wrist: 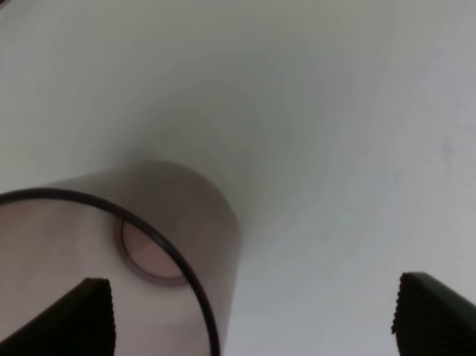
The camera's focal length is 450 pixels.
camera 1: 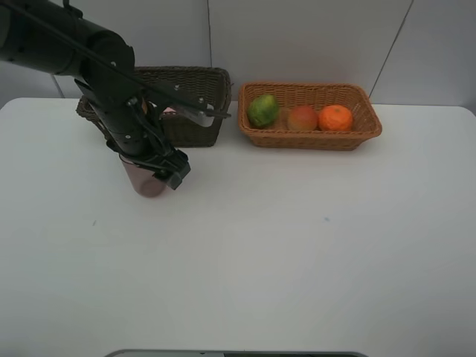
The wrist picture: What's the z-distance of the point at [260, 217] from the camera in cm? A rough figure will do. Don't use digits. nineteen centimetres
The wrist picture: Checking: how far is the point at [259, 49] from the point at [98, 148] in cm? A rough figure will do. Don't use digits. eight centimetres
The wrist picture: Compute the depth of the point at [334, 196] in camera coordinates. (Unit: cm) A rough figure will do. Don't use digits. nineteen centimetres
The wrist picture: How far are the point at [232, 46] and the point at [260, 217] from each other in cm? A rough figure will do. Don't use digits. seven centimetres
